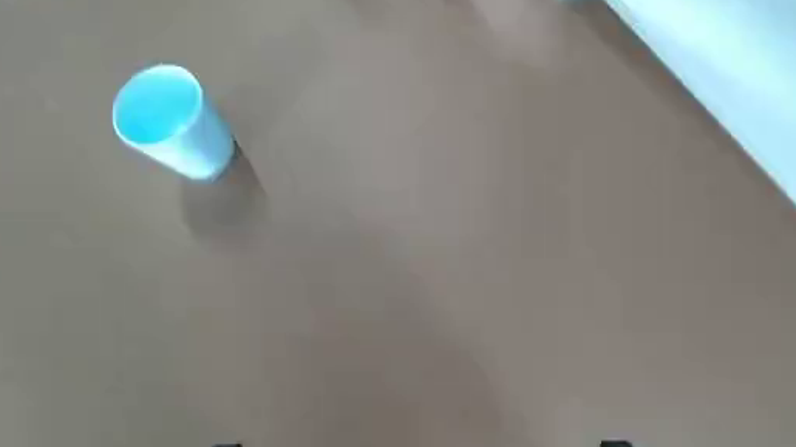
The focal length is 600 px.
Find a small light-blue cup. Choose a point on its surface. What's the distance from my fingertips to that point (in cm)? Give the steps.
Where the fingertips would meet: at (428, 446), depth: about 15.6 cm
Small light-blue cup: at (166, 118), depth: about 52.8 cm
Forward = object depth - fingertip depth = 52.8 - 15.6 = 37.2 cm
Right of the fingertips: about -25.3 cm
Down from the fingertips: about -15.9 cm
Straight-line distance = sqrt(forward^2 + right^2 + down^2) = sqrt(37.2^2 + (-25.3)^2 + (-15.9)^2) = 47.7 cm
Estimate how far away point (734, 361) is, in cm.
45.1
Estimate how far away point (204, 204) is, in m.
0.546
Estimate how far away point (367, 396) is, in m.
0.472
